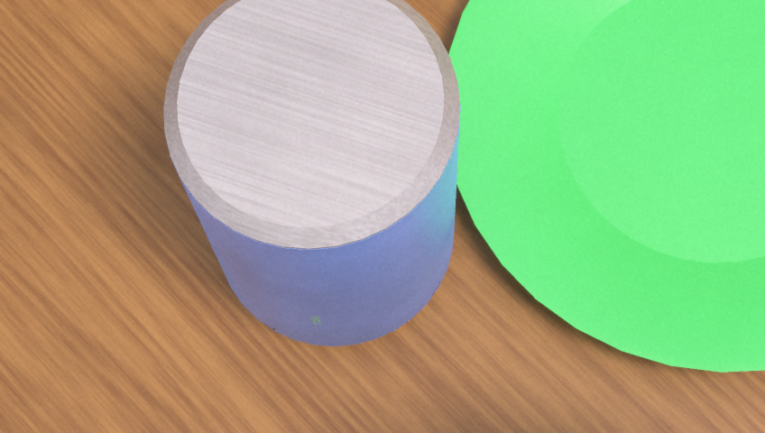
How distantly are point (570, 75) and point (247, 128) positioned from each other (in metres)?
0.152

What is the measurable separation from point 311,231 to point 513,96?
0.137m

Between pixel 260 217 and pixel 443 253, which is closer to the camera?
pixel 260 217

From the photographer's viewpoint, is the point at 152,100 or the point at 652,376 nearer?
the point at 652,376

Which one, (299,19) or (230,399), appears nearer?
(299,19)

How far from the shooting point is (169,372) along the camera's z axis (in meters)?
0.459

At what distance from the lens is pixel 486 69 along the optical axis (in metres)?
0.474

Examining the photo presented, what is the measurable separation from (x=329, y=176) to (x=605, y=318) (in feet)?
0.404

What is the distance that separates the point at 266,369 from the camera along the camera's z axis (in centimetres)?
45.9

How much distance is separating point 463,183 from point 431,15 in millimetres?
67

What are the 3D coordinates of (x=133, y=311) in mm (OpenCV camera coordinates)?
(-78, 30, 466)

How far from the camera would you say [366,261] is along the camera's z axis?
0.378m

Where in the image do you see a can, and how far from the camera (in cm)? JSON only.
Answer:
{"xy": [320, 160], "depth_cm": 36.2}

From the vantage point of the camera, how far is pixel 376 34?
1.222ft

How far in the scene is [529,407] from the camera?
1.485 feet

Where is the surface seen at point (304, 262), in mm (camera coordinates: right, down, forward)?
(-19, 12, 371)

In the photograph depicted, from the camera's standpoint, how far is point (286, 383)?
45.7 cm

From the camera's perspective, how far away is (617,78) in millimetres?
481
